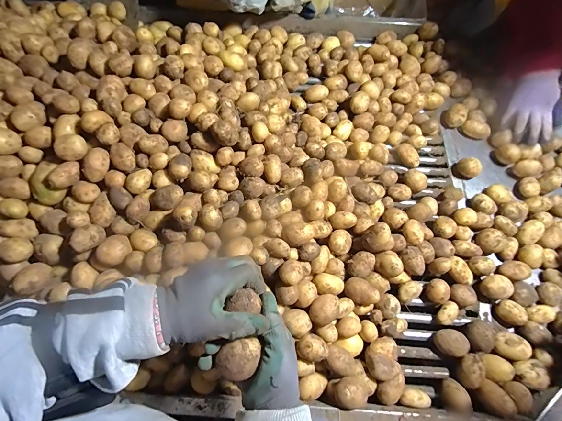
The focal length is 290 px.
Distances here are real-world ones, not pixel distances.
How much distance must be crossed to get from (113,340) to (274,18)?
915 millimetres

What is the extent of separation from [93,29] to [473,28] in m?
1.245

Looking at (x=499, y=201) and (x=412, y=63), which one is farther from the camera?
(x=412, y=63)

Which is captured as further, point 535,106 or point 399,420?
point 535,106

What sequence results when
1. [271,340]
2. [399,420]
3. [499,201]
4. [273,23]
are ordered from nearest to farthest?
1. [271,340]
2. [399,420]
3. [499,201]
4. [273,23]

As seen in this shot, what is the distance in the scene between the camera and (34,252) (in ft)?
1.700

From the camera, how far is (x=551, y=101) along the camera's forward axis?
0.647 meters

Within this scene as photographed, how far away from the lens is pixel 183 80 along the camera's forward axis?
61.7cm

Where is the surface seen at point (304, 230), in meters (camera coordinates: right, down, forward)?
(0.042, 0.036, 0.512)

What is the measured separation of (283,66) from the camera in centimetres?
77.6

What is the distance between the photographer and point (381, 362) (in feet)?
1.532

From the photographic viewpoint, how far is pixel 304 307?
0.502 meters

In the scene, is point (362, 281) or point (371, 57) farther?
point (371, 57)

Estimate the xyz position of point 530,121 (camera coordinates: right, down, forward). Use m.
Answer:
(0.582, -0.207, 0.673)

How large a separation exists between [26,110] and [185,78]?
0.298 meters

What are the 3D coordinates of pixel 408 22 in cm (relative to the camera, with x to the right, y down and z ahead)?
(37.6, -55.4, 85.2)

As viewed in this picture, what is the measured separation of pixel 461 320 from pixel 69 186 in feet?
2.590

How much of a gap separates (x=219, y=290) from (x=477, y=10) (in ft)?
4.264

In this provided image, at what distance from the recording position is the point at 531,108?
0.667 m

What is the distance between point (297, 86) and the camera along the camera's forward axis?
2.563 feet

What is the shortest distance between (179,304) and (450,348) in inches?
18.80

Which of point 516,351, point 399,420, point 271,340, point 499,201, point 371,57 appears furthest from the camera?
point 371,57

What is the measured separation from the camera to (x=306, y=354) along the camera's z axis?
0.456 m
